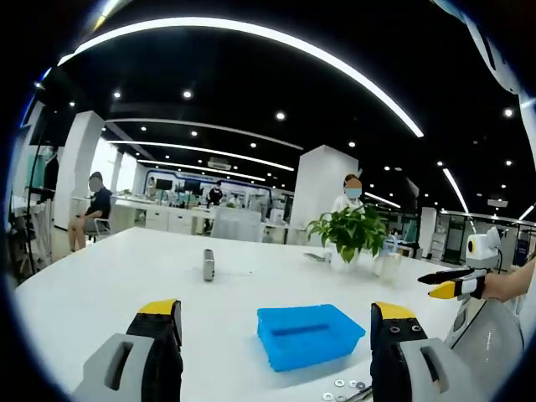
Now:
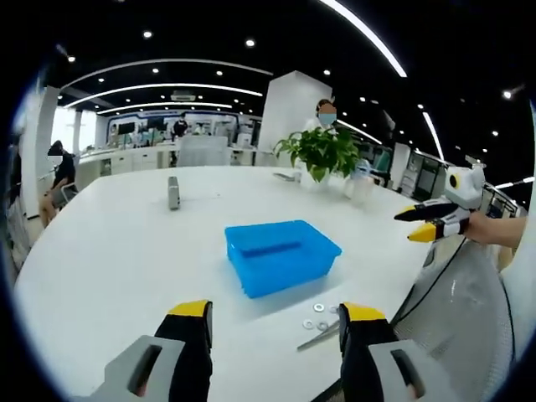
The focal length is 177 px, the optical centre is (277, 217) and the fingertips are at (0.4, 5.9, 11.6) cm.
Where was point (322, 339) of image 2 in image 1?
out of view
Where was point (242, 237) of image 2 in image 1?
[273, 318]
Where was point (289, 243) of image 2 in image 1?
[317, 325]
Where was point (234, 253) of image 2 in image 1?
[265, 331]
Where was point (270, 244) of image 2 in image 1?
[299, 326]
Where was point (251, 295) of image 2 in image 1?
[277, 369]
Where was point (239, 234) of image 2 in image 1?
[271, 315]
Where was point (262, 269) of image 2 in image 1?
[290, 347]
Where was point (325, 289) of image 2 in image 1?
[347, 366]
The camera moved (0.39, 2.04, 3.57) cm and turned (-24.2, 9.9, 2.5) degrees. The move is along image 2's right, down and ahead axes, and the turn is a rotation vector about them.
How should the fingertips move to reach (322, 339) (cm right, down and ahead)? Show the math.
In image 1: out of view, so can't triangulate
Depth ≈ 18.0 cm
Right of the camera ≈ 5.6 cm
Down from the camera ≈ 15.4 cm
From the fingertips = (right, down, depth) − fingertips = (5.6, 15.4, 18.0) − (0.4, 5.9, 11.6) = (5.2, 9.5, 6.4) cm
Between the fingers? no
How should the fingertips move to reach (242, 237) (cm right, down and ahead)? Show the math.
In image 1: (273, 318)
Lens distortion: too large to triangulate
Depth ≈ 30.4 cm
Right of the camera ≈ -6.2 cm
Down from the camera ≈ 3.5 cm
From the fingertips = (right, down, depth) − fingertips = (-6.2, 3.5, 30.4) − (0.4, 5.9, 11.6) = (-6.6, -2.4, 18.8) cm
Between the fingers? no
